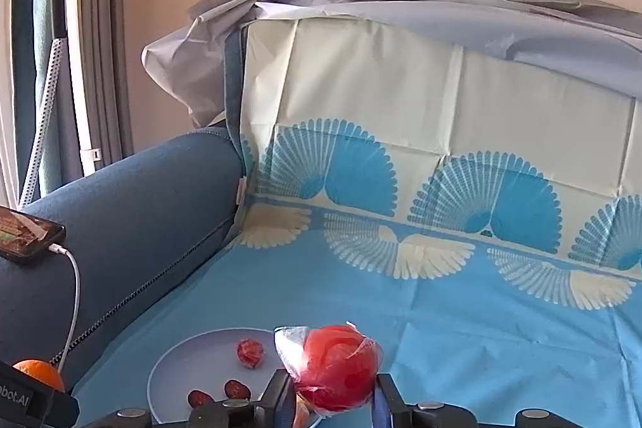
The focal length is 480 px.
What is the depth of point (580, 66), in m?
0.669
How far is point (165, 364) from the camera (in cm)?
50.5
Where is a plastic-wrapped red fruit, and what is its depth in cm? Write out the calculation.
Pixel: (339, 369)
Endpoints: (288, 372), (379, 367)
Size in pixels = sqrt((379 - 288)^2 + (372 - 367)^2) = 91 px
True size: about 2.7 cm
Depth = focal length * true size / size in pixels = 480 * 2.7 / 91 = 14.2 cm
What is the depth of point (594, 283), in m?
0.726
